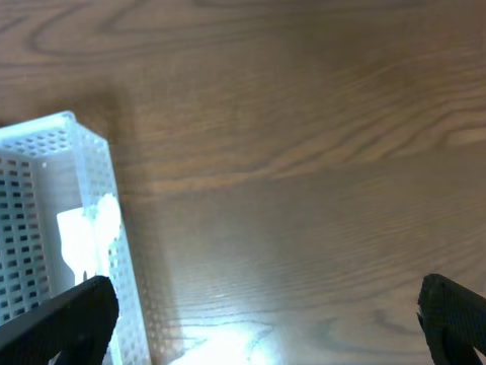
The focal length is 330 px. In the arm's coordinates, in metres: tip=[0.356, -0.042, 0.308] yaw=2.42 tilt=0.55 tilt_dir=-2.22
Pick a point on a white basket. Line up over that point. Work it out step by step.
White basket: pixel (39, 168)
Going straight down, the gripper lands at: (274, 240)
Error right in the picture: about -0.309 m
Error up in the picture: about 0.091 m
Picture right, in the arm's axes = (cos(yaw), sin(yaw)) = (cos(2.42), sin(2.42)) = (-0.751, 0.661)
Picture up, in the arm's axes = (-sin(yaw), cos(yaw)) = (-0.661, -0.751)
Move = error right * picture right + error up * picture up = -0.309 * (-0.751, 0.661) + 0.091 * (-0.661, -0.751) = (0.172, -0.273) m
Goal = tip + move = (0.356, -0.042) + (0.172, -0.273) = (0.528, -0.315) m
Distance to move = sqrt(0.172^2 + (-0.273)^2) = 0.323 m
Lined up before the move (within 0.02 m)? 0.323 >= 0.02, so no
